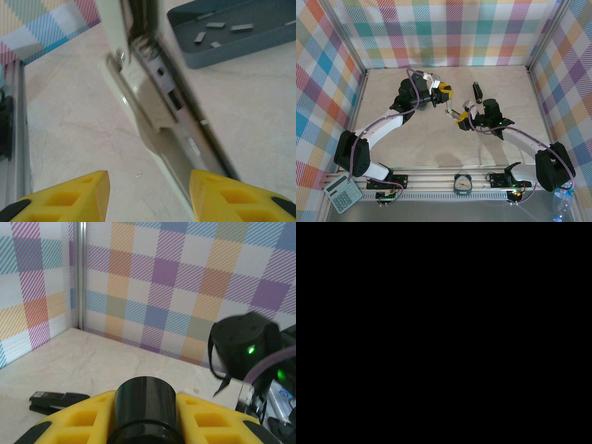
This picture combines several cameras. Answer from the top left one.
Relative to the end effector, the rail at <204, 122> falls on the right.
Relative to the end effector, the staples at <242, 28> falls on the right.
Relative to the end effector, the grey tray at <222, 56> falls on the right.
Getting the fingertips onto the stapler at <153, 97> requires moving 0.002 metres to the right, 0.040 metres up and 0.014 metres forward.
The grey tray at <222, 56> is at a depth of 0.314 metres.
In the wrist view, the vertical jog that puts the tool tip in line with the grey tray at <222, 56> is 0.020 metres up.
Measured from the camera, the rail at <204, 122> is 0.097 metres away.
